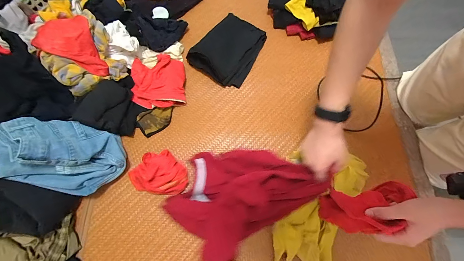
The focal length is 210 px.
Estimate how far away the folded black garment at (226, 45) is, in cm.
67.9
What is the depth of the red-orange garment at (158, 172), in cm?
55.0
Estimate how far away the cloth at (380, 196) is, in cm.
42.3
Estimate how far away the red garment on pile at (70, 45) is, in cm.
57.2
